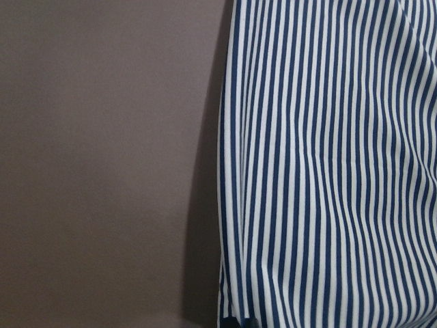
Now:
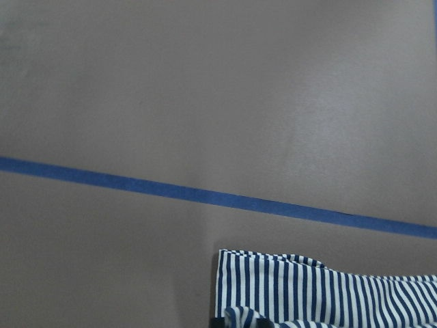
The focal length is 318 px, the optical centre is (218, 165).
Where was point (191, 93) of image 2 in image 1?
out of view
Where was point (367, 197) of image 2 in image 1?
out of view
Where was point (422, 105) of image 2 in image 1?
out of view
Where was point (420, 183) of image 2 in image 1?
out of view
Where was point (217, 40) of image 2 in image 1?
out of view
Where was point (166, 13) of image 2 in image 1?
out of view
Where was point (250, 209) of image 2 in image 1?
out of view
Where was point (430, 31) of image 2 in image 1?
out of view
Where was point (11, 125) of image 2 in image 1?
out of view
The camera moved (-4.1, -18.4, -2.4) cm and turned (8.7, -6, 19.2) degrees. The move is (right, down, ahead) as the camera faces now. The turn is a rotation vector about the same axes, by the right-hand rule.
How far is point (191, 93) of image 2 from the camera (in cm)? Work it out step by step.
In image 1: out of view, so can't triangulate
Depth ≈ 28.8 cm
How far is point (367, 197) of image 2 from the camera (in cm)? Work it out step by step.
In image 1: out of view, so can't triangulate
Depth ≈ 27.2 cm
